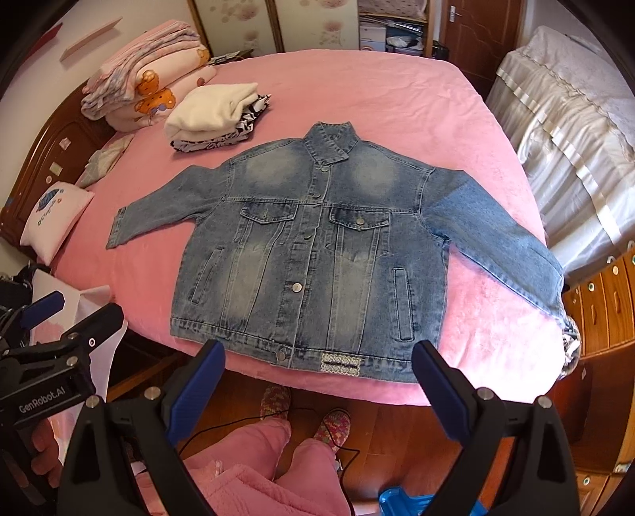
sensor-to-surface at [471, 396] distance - 0.066m.
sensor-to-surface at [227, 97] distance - 0.596m.
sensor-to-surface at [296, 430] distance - 0.791m.
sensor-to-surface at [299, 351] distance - 0.390m.
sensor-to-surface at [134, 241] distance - 0.548m.
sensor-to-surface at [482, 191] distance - 0.434m.
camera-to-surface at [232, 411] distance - 0.854m.
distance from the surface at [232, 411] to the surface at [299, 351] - 0.723m.
